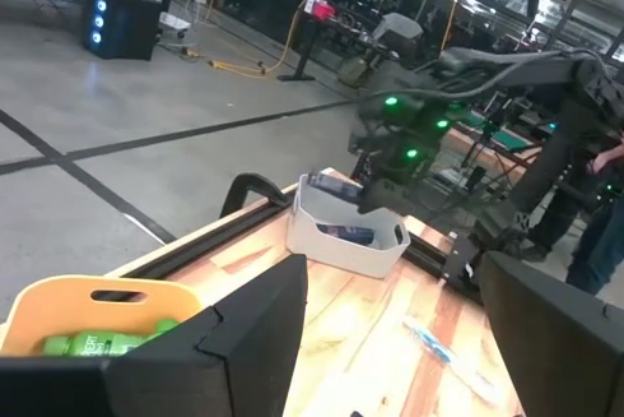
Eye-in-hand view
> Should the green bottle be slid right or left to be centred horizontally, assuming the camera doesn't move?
Right
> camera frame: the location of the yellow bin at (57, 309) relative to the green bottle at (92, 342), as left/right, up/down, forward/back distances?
Left: 2.2 centimetres, up: 3.4 centimetres, back: 1.3 centimetres
